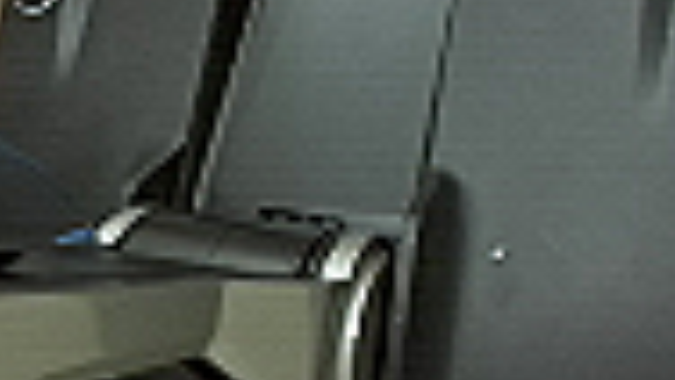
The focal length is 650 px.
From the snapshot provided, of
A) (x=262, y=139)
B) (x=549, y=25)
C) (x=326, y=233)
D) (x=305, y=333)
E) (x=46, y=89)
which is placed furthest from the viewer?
(x=46, y=89)

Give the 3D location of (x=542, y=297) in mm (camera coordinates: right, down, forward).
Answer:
(126, 67, 388)

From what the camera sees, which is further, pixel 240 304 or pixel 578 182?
pixel 578 182

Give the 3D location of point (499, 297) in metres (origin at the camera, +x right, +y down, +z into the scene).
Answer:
(0.101, 0.067, 0.395)

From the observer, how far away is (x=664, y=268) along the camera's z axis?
1.217ft

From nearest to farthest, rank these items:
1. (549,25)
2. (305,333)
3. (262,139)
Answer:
(305,333) → (549,25) → (262,139)

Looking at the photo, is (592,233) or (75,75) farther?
(75,75)

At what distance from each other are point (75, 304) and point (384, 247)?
201 millimetres

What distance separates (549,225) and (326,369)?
16.7 centimetres

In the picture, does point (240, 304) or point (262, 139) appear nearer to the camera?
point (240, 304)

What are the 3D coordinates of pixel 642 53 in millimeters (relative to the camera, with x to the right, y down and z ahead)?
(195, -88, 399)

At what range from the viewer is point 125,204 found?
0.514 meters

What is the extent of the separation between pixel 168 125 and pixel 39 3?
0.175 metres

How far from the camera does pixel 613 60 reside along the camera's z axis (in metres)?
0.405

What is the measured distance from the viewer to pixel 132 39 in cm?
55.3

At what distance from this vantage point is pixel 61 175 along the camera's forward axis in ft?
1.800

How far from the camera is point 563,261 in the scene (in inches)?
15.32

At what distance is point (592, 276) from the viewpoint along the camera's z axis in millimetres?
382

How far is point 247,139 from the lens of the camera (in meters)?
0.527

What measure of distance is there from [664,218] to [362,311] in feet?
0.637

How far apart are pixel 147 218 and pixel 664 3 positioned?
0.349 meters

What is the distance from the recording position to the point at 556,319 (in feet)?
1.254

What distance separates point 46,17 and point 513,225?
1.426 feet
